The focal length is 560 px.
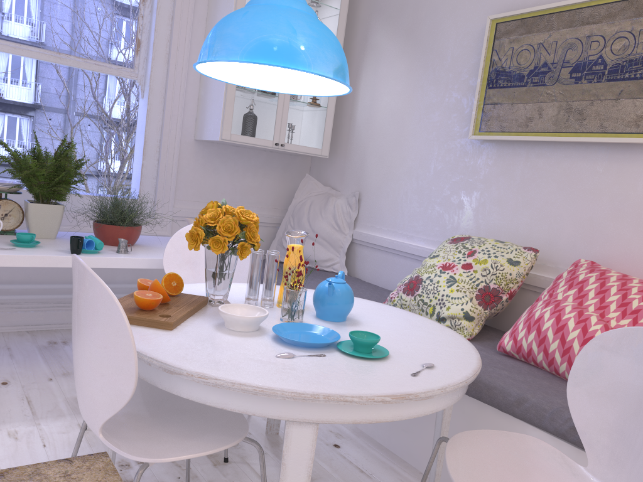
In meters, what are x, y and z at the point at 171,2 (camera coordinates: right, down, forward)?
(-0.94, -1.49, 3.48)

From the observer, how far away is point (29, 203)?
2651 millimetres

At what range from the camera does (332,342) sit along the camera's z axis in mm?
1527

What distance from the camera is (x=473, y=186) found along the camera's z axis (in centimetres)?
297

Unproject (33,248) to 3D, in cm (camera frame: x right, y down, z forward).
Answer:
(-127, 3, 245)

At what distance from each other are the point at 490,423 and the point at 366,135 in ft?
7.35

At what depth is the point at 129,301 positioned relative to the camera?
1.66 m

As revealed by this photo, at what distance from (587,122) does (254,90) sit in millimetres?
1913

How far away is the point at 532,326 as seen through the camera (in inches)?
83.2

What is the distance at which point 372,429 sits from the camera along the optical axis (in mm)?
2435

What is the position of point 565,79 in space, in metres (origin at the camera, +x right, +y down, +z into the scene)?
(1.10, -0.73, 2.50)

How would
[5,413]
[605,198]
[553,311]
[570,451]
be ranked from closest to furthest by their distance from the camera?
[570,451] < [553,311] < [5,413] < [605,198]

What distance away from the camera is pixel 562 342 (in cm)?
199

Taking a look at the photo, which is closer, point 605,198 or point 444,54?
point 605,198

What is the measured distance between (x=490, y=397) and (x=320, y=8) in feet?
8.92

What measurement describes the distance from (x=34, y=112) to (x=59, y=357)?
415 centimetres

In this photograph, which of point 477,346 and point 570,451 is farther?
point 477,346

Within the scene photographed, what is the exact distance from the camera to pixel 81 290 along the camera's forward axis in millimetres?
1228

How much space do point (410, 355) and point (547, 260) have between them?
133cm

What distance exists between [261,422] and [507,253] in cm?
133

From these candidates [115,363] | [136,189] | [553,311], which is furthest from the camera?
[136,189]

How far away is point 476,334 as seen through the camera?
99.9 inches

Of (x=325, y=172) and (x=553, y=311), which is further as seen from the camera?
(x=325, y=172)
